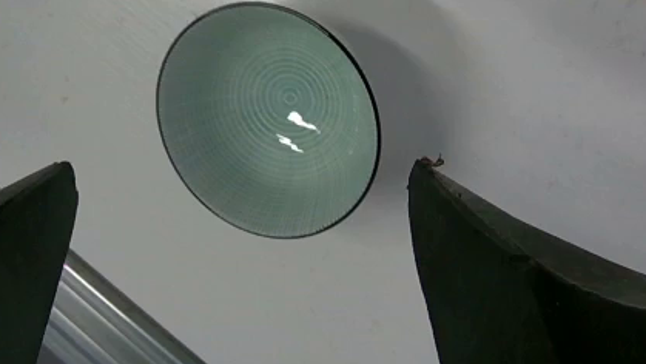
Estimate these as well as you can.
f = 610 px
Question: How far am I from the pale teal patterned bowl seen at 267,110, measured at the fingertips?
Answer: approx. 0.172 m

